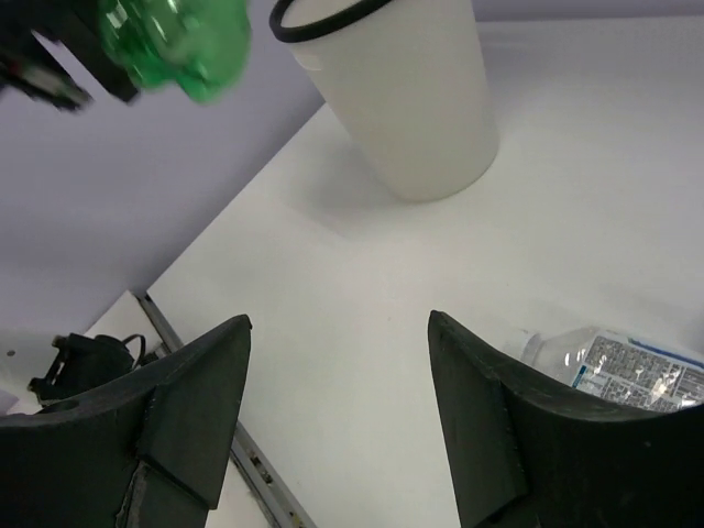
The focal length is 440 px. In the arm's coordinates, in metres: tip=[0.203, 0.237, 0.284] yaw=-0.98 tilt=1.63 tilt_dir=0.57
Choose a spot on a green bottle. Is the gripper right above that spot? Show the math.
Green bottle: at (189, 43)
Where the gripper would land: (505, 508)
Error right in the picture ≈ -0.037 m
Error up in the picture ≈ 0.115 m
Picture right, in the arm's axes = (cos(yaw), sin(yaw)) = (cos(-0.98), sin(-0.98)) = (0.557, -0.830)
Picture up, in the arm's axes = (-sin(yaw), cos(yaw)) = (0.830, 0.557)
Move = error right * picture right + error up * picture up = -0.037 * (0.557, -0.830) + 0.115 * (0.830, 0.557) = (0.075, 0.095) m
Target = tip + move = (0.203, 0.237) + (0.075, 0.095) = (0.278, 0.332) m
Distance to move = sqrt(0.075^2 + 0.095^2) = 0.121 m
Lined up (within 0.02 m)? 0.121 >= 0.02, so no
